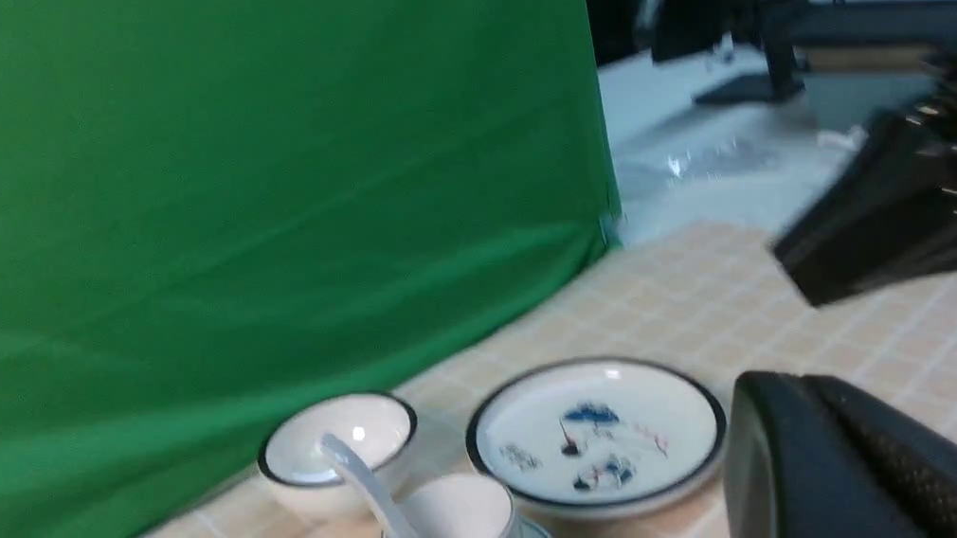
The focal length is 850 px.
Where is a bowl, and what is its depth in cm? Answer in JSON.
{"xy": [369, 421], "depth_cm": 64.4}
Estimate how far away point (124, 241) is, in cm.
61.7
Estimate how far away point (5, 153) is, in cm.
56.0
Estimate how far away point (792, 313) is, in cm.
80.3
